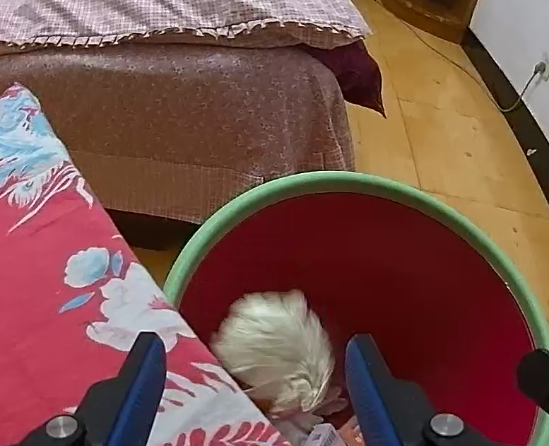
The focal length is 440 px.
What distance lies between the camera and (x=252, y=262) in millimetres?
298

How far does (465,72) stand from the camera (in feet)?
5.880

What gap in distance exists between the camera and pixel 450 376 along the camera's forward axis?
0.325 metres

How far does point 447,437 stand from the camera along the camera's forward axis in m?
0.073

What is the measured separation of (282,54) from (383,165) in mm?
672

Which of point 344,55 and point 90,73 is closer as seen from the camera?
point 90,73

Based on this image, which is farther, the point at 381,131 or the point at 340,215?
the point at 381,131

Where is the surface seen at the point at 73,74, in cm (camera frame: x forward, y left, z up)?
(57.6, 29.9, 22.4)

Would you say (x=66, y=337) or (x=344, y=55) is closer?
(x=66, y=337)

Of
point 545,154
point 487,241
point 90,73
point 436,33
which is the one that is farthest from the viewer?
point 436,33

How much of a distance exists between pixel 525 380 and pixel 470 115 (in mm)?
1584

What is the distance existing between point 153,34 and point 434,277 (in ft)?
1.627

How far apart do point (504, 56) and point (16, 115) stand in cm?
187.4

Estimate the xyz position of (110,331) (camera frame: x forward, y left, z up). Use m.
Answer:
(0.179, 0.073, -0.048)

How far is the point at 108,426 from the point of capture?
0.077 metres

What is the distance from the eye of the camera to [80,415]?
0.079 metres

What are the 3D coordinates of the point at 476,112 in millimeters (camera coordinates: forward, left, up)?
(1532, -790, 432)

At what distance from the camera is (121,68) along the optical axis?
1.887 ft

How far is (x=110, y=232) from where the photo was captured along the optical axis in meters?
0.218

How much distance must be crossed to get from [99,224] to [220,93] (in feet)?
1.386

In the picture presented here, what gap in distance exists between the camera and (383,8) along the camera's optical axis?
222.4 cm

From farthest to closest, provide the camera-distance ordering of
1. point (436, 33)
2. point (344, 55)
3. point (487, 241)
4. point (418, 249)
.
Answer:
point (436, 33)
point (344, 55)
point (418, 249)
point (487, 241)

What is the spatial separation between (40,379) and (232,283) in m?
0.156
